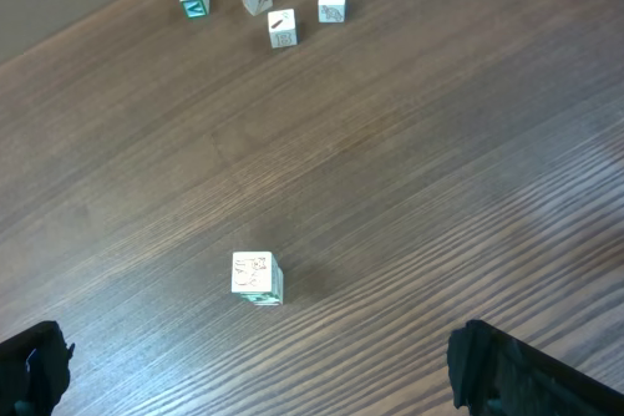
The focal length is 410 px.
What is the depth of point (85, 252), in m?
0.433
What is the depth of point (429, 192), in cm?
39.3
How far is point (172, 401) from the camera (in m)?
0.363
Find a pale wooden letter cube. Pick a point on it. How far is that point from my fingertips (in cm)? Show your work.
Where the fingertips would meet: at (259, 343), depth ≈ 9.5 cm
Pale wooden letter cube: at (280, 18), depth ≈ 46.6 cm
Forward = object depth − fingertip depth = 46.6 − 9.5 = 37.1 cm
Right of the fingertips ≈ 2.1 cm
Down from the fingertips ≈ -24.5 cm
Total distance = √(forward² + right² + down²) = √(37.1² + 2.1² + (-24.5)²) = 44.5 cm
